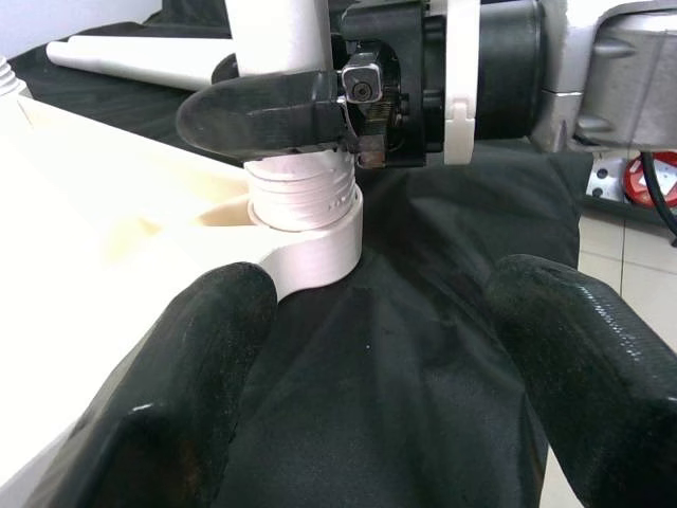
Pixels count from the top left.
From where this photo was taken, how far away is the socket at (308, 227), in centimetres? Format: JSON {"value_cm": 19.8}
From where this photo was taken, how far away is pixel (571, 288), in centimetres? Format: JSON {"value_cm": 7.4}
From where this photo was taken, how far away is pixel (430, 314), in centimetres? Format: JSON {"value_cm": 20.7}
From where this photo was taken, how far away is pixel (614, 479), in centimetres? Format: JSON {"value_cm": 6.1}
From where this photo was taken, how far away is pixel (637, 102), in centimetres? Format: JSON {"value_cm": 11.7}
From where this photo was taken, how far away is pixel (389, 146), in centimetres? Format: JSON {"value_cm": 14.9}
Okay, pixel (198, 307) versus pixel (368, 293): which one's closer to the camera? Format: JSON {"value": "pixel (198, 307)"}
